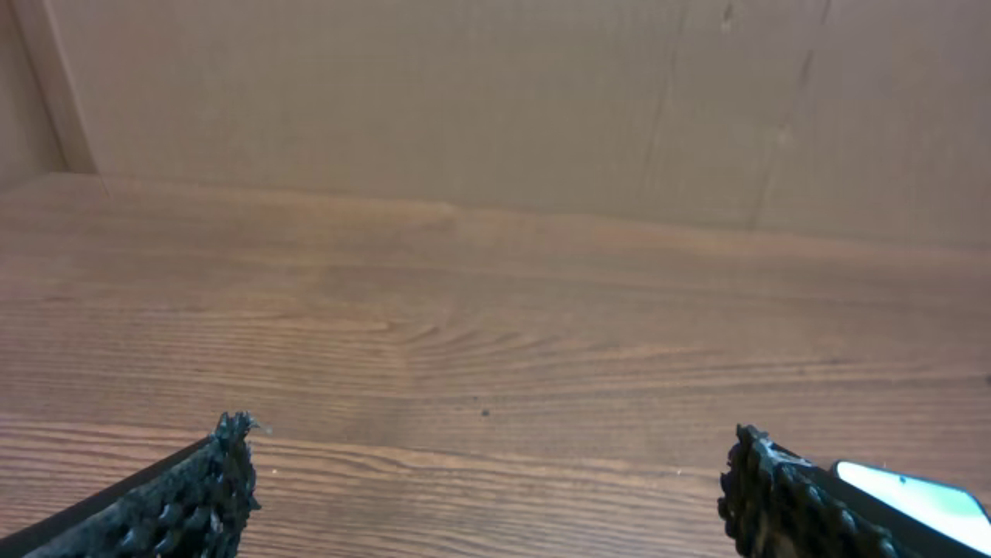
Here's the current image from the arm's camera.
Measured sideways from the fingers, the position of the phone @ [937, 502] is 0.25 meters right.
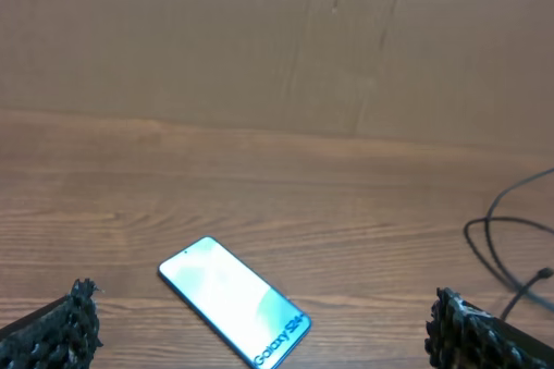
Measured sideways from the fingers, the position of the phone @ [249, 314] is 0.02 meters left.
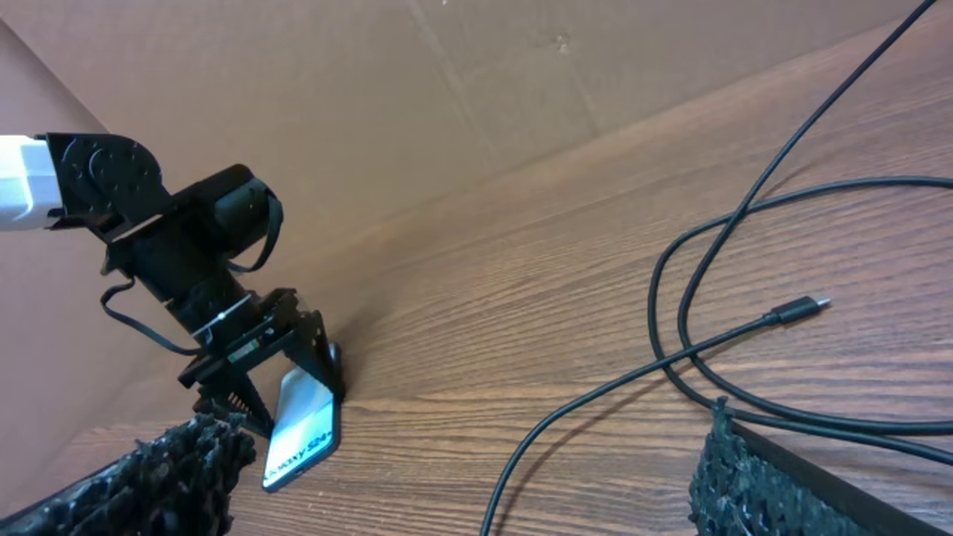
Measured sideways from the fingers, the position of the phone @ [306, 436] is 0.15 meters left.
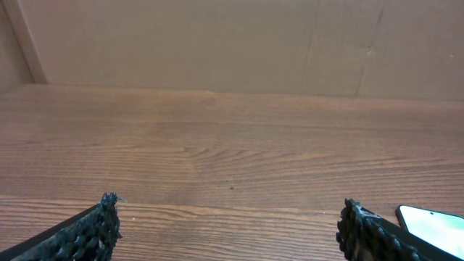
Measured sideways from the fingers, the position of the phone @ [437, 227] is 0.24 meters right.
